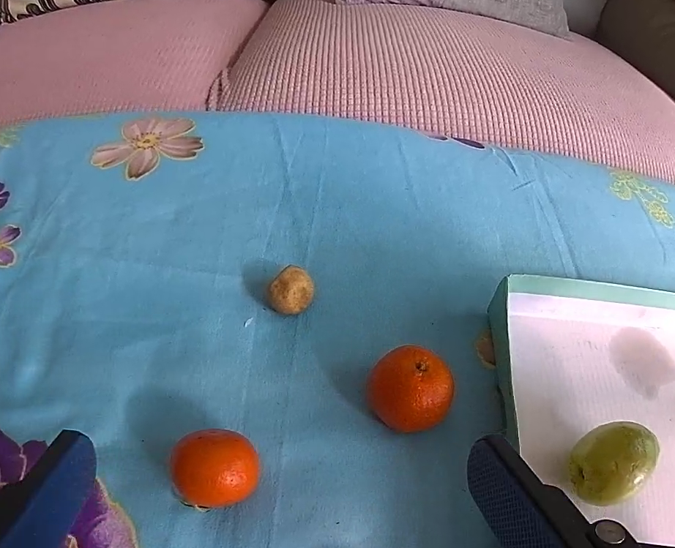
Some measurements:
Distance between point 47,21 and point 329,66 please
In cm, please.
I get 51.5 centimeters.

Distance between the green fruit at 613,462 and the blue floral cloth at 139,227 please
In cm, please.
I get 28.8 centimeters.

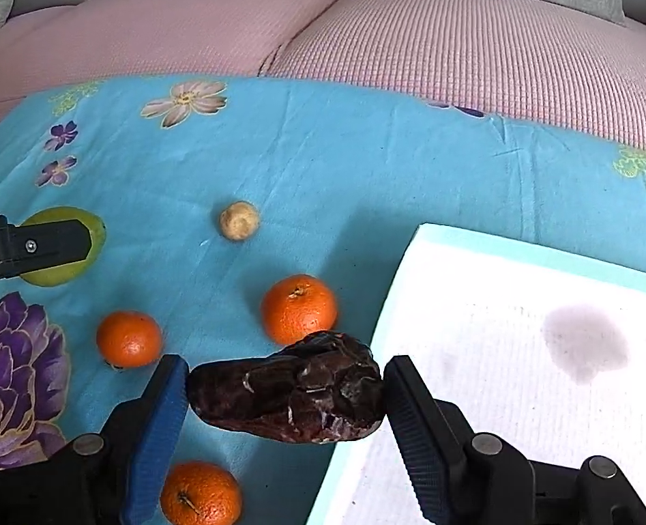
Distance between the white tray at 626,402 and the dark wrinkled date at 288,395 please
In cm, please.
I get 19.6 centimeters.

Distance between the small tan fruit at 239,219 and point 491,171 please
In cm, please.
I get 18.5 centimeters.

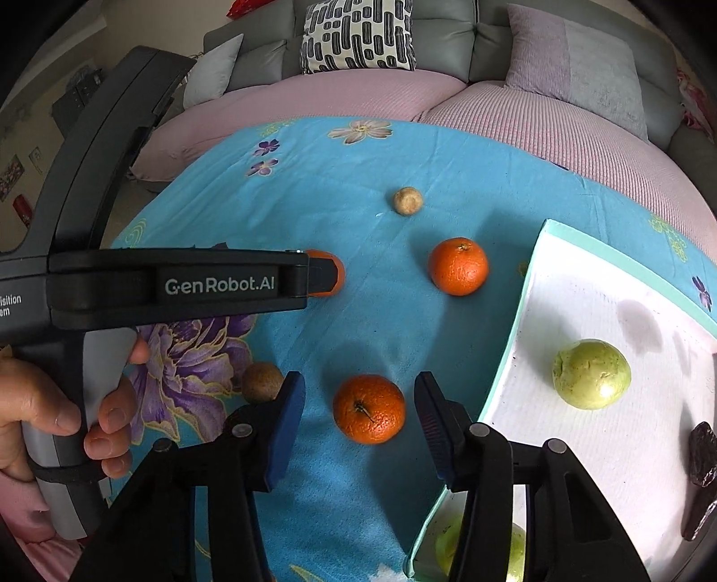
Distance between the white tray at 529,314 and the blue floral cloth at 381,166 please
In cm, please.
I get 20.6 centimeters.

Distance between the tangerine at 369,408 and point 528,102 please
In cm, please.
I get 62.2 centimeters.

